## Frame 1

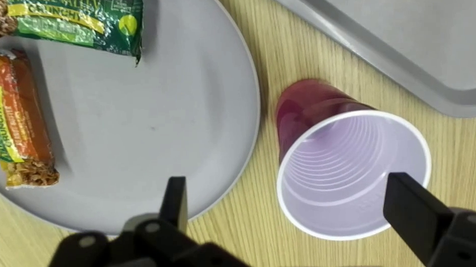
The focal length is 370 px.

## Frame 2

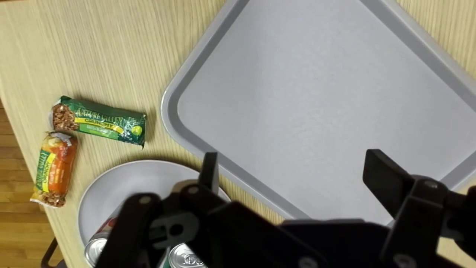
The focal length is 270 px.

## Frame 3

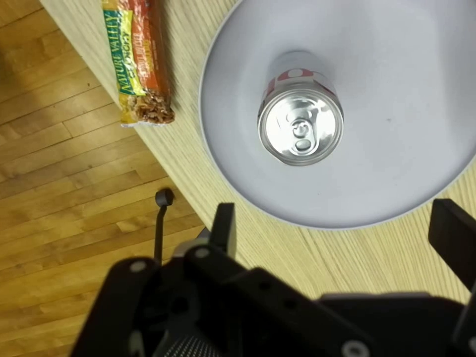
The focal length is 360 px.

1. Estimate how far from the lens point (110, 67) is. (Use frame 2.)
Roughly 369 millimetres
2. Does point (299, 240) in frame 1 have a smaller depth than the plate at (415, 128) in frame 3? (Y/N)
N
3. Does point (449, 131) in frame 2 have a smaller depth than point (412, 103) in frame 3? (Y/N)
N
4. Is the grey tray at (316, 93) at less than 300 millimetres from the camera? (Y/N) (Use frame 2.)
N
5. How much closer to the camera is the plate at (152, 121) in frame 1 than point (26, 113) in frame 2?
70 millimetres
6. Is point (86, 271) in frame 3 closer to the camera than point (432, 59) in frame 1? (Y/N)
N
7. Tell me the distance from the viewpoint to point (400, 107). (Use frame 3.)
Roughly 319 millimetres
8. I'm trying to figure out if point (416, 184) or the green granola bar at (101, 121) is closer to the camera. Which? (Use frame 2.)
Point (416, 184)
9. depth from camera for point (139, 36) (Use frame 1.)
Roughly 275 millimetres
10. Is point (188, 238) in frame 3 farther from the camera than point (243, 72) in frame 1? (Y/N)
Y
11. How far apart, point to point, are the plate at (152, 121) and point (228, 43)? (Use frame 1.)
Roughly 95 millimetres
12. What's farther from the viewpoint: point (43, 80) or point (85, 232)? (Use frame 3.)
Point (85, 232)
